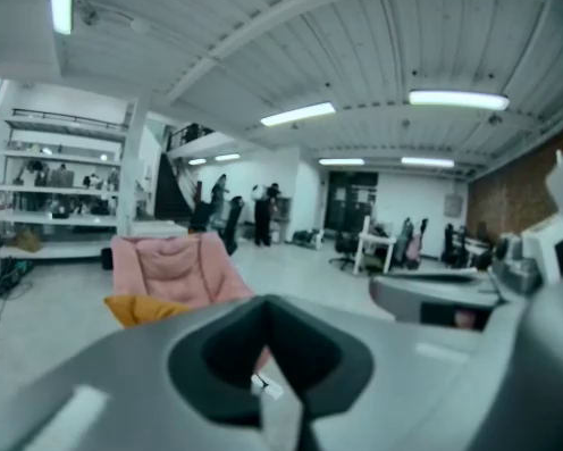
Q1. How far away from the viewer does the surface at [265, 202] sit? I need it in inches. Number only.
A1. 141.5

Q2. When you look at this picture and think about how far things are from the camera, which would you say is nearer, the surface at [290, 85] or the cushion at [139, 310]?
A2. cushion at [139, 310]

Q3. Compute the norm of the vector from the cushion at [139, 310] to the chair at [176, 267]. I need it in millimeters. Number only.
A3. 501

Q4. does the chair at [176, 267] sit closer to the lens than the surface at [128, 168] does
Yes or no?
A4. yes

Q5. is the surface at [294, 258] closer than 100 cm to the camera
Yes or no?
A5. no

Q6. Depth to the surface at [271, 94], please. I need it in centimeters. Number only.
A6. 229.8

